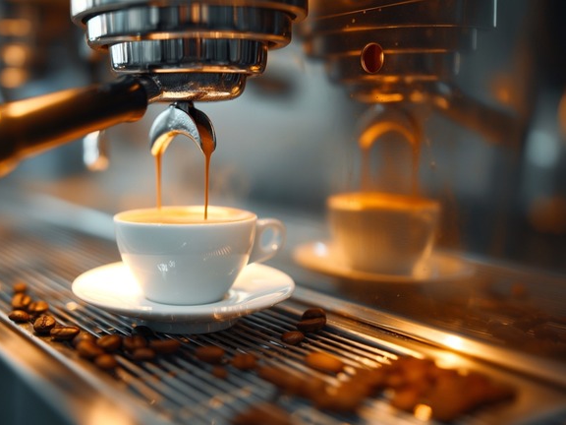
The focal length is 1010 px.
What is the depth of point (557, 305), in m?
0.52
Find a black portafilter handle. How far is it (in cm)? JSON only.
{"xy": [15, 131], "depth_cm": 44.5}
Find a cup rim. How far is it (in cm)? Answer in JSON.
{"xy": [191, 224], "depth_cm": 52.8}
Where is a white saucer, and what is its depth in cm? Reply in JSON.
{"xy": [183, 317], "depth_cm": 51.7}
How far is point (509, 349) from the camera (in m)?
0.51
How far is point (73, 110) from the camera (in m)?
0.46
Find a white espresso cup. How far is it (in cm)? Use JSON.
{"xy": [193, 249], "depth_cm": 52.5}
